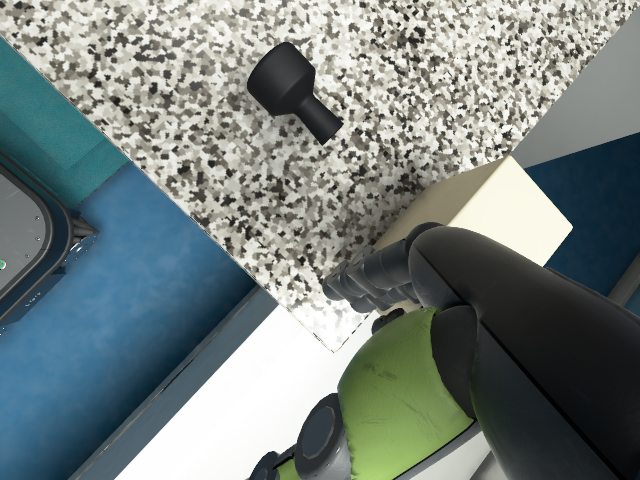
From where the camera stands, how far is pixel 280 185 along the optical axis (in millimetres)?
291

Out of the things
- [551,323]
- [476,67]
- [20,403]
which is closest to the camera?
[551,323]

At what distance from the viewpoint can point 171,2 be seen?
281mm

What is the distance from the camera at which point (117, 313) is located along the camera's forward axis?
1.06m

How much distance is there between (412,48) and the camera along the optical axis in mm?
323

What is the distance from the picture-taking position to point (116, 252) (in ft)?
3.49

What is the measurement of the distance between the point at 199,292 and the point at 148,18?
91.2 cm

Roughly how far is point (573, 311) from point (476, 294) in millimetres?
20

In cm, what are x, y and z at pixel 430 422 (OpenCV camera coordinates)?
(2.3, 3.8, 8.2)

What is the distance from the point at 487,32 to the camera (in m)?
0.34

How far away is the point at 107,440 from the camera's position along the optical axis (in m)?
1.00

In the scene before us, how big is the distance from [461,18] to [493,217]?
0.688 ft

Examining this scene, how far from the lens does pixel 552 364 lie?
6.3 centimetres

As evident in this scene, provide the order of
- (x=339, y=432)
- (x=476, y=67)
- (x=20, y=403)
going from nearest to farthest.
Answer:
(x=339, y=432) → (x=476, y=67) → (x=20, y=403)

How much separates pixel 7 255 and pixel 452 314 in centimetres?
96.7

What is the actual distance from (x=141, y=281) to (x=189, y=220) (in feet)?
0.69

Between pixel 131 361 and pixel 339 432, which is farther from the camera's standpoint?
pixel 131 361

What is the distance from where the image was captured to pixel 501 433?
0.217ft

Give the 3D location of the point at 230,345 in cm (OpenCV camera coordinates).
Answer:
(-16.2, 19.1, 71.5)

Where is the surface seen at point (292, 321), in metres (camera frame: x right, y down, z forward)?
(-0.046, 0.137, 0.663)

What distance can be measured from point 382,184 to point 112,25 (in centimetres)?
22.1

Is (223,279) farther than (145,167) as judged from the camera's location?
Yes
